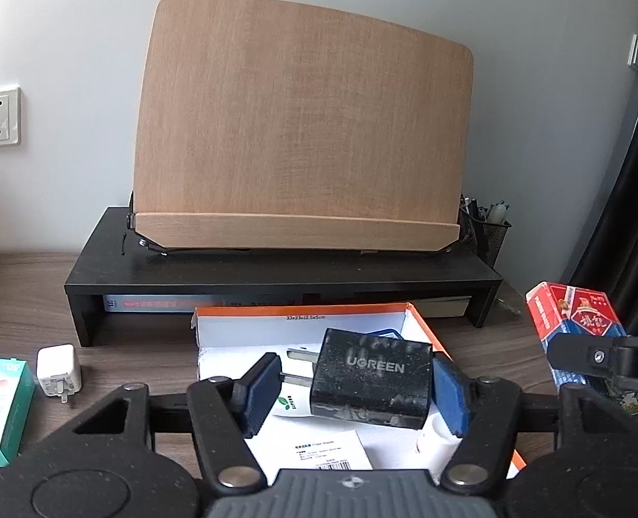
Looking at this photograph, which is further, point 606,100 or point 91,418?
point 606,100

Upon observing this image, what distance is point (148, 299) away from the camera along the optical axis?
39.9 centimetres

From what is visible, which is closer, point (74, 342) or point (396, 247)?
point (74, 342)

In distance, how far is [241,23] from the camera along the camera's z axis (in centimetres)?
35.4

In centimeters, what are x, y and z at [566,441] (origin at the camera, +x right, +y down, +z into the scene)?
(4.9, 3.7, 6.0)

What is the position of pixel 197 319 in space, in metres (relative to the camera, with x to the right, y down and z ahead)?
(-0.118, 0.058, 0.361)

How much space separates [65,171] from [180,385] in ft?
1.173

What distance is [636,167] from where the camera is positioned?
592 millimetres

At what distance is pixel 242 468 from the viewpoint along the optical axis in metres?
0.063

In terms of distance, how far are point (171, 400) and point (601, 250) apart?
89.4cm

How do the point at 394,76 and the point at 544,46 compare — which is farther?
the point at 544,46

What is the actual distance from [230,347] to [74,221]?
329mm

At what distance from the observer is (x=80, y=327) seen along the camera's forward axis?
0.335 m

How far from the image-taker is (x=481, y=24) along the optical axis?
0.491 m

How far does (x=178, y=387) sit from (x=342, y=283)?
0.191 meters

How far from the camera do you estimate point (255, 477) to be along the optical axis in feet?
0.199

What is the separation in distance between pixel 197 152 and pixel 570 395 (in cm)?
38.4

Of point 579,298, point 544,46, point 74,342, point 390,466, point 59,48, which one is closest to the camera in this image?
point 579,298

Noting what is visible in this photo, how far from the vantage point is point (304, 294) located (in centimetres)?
39.1

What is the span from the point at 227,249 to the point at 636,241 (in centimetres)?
79.3

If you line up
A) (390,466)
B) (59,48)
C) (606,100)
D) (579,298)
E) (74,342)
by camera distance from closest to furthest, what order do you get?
(579,298) → (390,466) → (74,342) → (59,48) → (606,100)

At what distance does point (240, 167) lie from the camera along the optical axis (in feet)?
1.297

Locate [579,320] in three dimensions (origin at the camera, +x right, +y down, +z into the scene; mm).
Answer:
(137, 32, 171)
